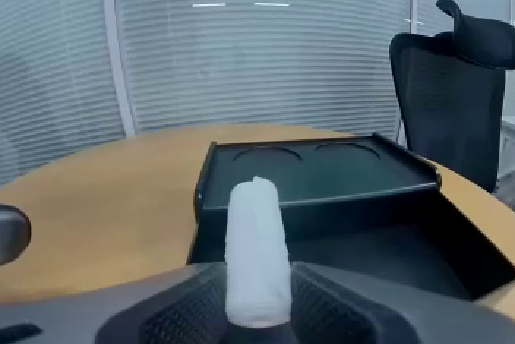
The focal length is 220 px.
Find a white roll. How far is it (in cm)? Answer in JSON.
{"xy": [255, 252], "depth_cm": 11.2}
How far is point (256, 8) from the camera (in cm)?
59.1
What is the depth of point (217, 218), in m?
0.172
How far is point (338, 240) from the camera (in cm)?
20.4
